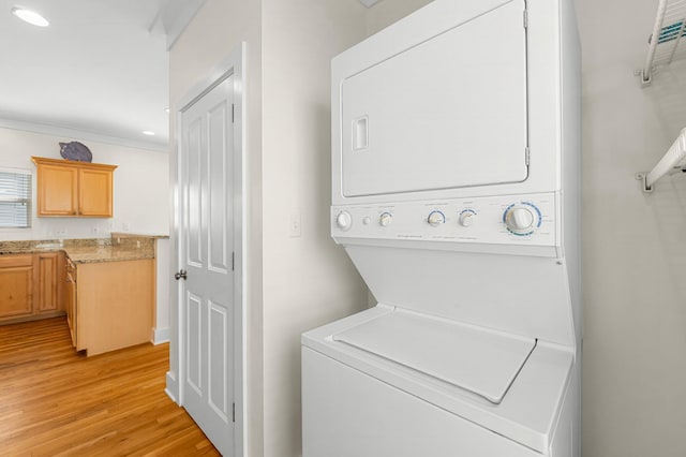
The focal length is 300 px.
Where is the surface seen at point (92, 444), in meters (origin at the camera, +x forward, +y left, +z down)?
(1.80, 1.48, 1.28)

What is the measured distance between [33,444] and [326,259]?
2068 mm

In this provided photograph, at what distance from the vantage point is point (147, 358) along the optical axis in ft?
9.72

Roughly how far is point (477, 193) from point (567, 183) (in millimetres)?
221

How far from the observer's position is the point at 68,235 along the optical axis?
4781 millimetres

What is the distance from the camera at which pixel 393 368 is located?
2.82ft

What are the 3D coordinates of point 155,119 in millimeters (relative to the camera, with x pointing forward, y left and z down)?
(4340, 2670, -1553)

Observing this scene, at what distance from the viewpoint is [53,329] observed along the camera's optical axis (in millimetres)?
3834

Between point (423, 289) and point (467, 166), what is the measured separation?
518mm

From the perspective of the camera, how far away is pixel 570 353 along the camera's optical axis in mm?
914

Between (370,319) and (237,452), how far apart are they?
40.2 inches

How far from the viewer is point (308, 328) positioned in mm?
1554

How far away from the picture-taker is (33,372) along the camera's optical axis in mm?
2670

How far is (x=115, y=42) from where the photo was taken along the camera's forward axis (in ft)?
8.05

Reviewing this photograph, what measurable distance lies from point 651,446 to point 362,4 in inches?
96.0

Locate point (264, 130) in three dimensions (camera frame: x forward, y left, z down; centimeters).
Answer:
(138, 36, -45)

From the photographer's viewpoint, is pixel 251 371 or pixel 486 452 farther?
pixel 251 371

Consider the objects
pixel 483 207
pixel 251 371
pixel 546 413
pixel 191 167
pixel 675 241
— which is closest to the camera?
pixel 546 413

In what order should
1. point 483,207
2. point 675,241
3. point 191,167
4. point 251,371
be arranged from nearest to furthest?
point 483,207 → point 675,241 → point 251,371 → point 191,167

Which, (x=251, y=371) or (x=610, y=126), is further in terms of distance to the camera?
(x=251, y=371)

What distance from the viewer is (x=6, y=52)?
2594 mm

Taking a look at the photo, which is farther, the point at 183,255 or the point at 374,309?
the point at 183,255

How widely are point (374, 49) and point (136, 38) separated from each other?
2.37 m
